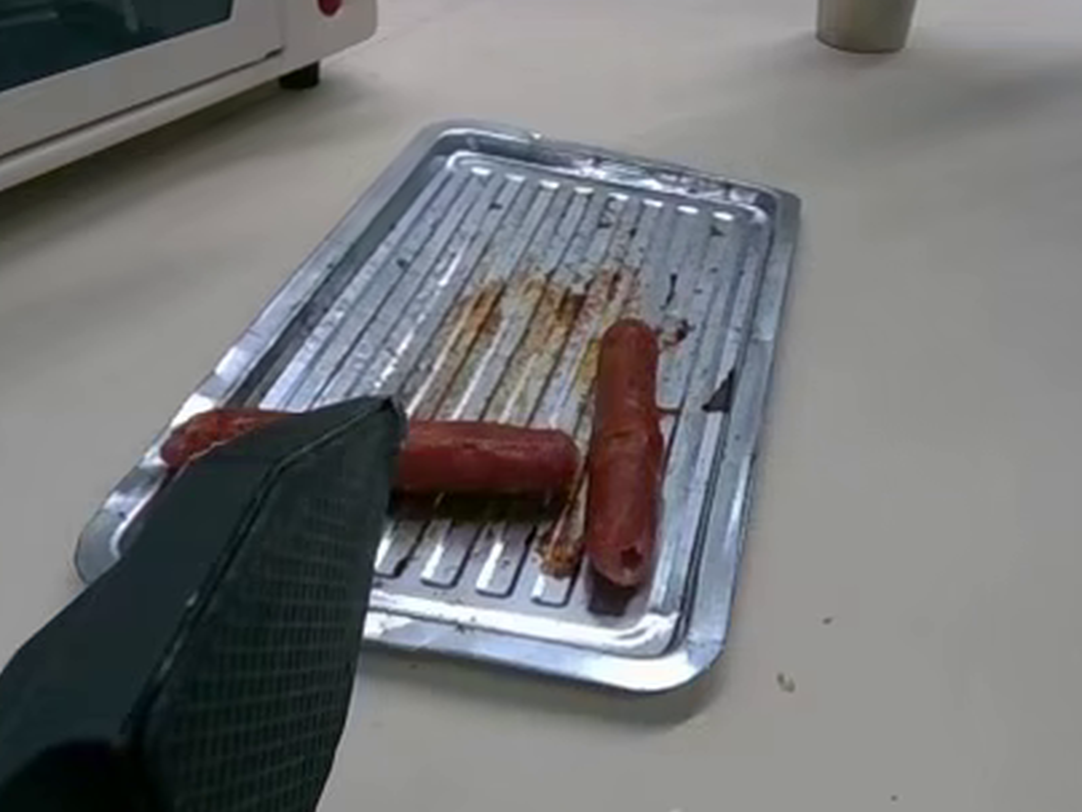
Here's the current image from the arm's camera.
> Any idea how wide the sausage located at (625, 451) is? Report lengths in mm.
To grasp the sausage located at (625, 451), the gripper must open about 17 mm.
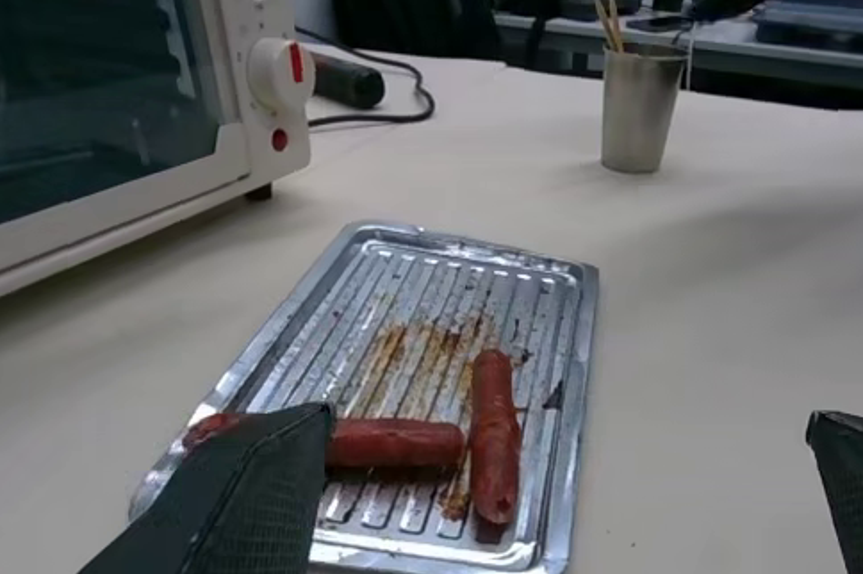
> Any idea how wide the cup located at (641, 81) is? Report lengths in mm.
To grasp the cup located at (641, 81), the gripper must open about 51 mm.
